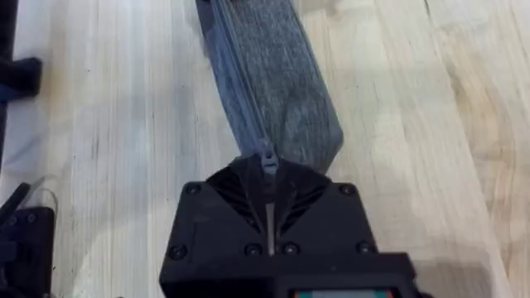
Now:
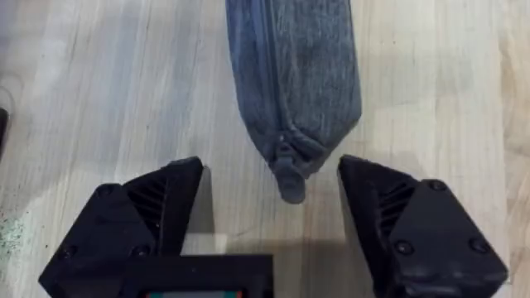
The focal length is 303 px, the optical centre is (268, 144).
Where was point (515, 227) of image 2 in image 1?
[498, 225]
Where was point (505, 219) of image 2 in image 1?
[488, 220]
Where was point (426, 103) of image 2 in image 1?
[395, 131]
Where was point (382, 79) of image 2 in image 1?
[354, 118]
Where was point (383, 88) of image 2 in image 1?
[357, 126]
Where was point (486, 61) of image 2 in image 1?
[439, 85]
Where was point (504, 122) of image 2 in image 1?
[467, 135]
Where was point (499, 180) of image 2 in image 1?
[475, 186]
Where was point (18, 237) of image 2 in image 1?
out of view
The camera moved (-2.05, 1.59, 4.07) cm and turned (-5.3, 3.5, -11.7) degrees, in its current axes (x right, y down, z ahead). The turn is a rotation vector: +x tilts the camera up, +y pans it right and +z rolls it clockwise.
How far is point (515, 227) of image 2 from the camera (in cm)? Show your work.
Match in image 1: (498, 225)
Lens distortion: small
With the camera's turn undone = (498, 225) rotated by (5.3, -3.5, 11.7) degrees = (448, 233)
Disparity in x = 448 - 515 = -67 px
Pixels from centre = 448 - 268 = 180 px
Depth = (focal length * move right - pixels from centre * move ahead) / disparity = (303 * (-2.05) - 180 * 4.07) / (-67) = (-621.15 - 732.6) / (-67) = -1353.75 / (-67) = 20.2 cm
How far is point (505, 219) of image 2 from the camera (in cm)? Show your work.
Match in image 1: (488, 220)
Lens distortion: small
With the camera's turn undone = (488, 220) rotated by (5.3, -3.5, 11.7) degrees = (441, 227)
Disparity in x = 441 - 505 = -64 px
Pixels from centre = 441 - 268 = 173 px
Depth = (focal length * move right - pixels from centre * move ahead) / disparity = (303 * (-2.05) - 173 * 4.07) / (-64) = (-621.15 - 704.11) / (-64) = -1325.26 / (-64) = 20.7 cm
